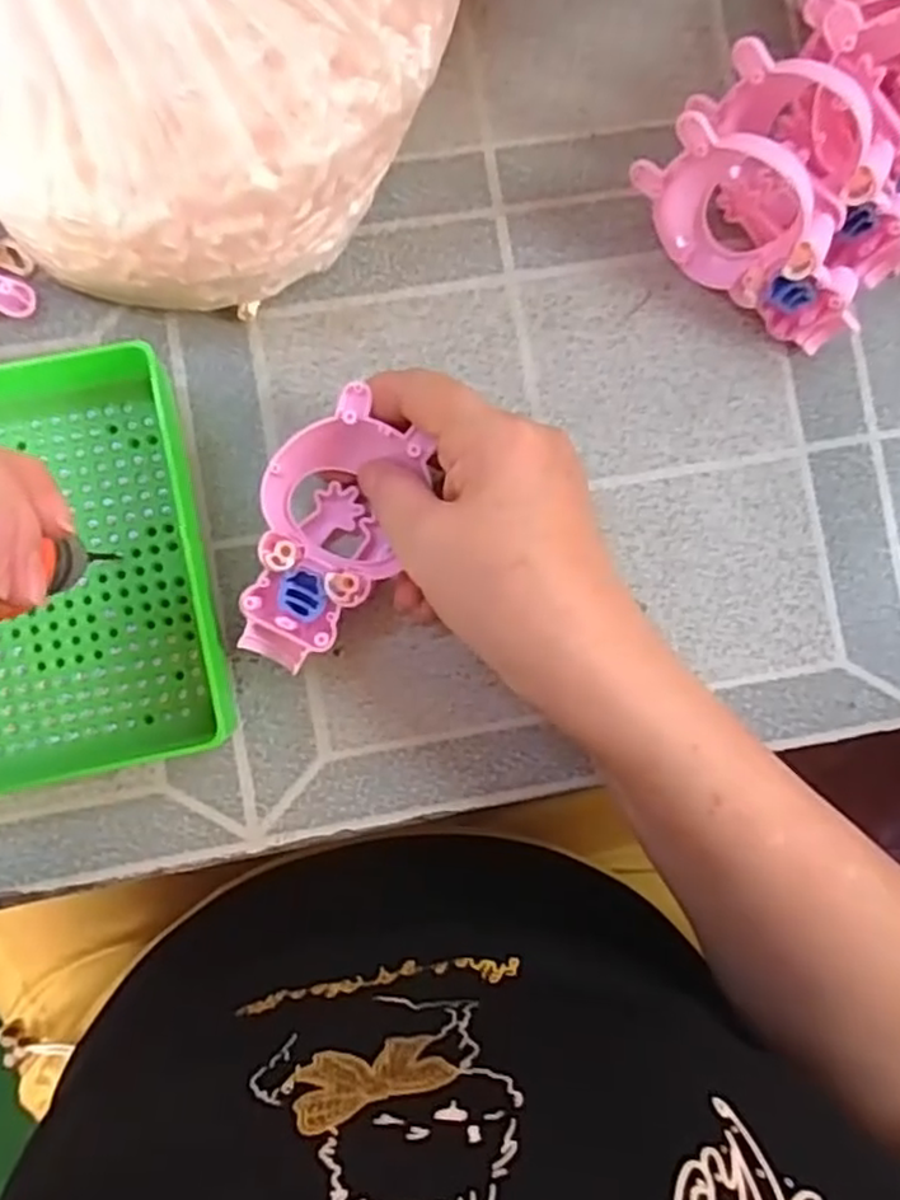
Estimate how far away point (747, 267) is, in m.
0.296
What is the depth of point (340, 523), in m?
0.291
